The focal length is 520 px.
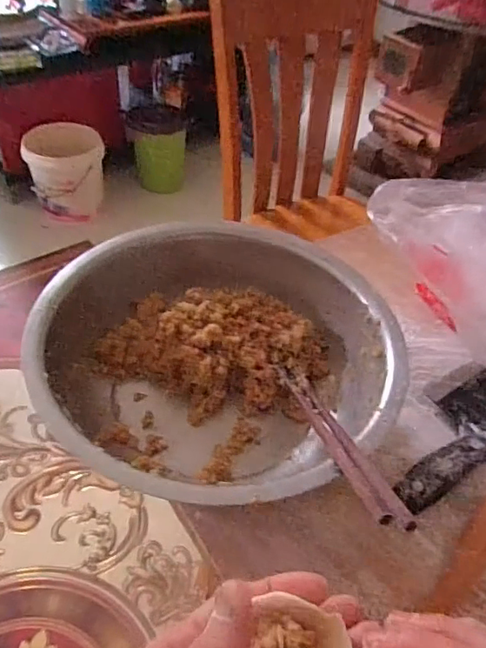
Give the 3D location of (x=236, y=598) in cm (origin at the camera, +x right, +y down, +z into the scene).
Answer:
(-0.3, 11.4, 20.6)

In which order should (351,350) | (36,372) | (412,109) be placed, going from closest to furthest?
(36,372) < (351,350) < (412,109)

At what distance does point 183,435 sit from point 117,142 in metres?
1.789

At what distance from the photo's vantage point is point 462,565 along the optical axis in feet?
1.138

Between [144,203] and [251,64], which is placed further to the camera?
[144,203]

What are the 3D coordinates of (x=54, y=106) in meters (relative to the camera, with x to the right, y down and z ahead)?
(-0.661, -0.755, 1.882)

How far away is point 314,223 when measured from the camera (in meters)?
1.369

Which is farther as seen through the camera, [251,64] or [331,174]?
[331,174]

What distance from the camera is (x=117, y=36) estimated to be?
1.889 m

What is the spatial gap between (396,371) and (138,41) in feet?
6.330

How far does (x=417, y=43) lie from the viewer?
1.832 metres

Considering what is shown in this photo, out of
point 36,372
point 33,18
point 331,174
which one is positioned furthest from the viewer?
point 33,18

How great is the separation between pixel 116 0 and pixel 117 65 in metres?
0.200

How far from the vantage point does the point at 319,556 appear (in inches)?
14.20

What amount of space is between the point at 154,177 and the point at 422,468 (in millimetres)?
1834

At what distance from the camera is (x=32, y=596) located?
0.978m

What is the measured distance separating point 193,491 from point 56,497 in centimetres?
95.4

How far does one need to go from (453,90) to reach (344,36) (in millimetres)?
900

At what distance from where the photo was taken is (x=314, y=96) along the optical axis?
4.003ft

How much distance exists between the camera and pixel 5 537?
1.073 m

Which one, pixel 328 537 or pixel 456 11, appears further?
pixel 456 11

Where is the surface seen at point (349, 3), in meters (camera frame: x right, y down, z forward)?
(0.219, -0.652, 1.126)

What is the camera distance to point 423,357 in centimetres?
50.9
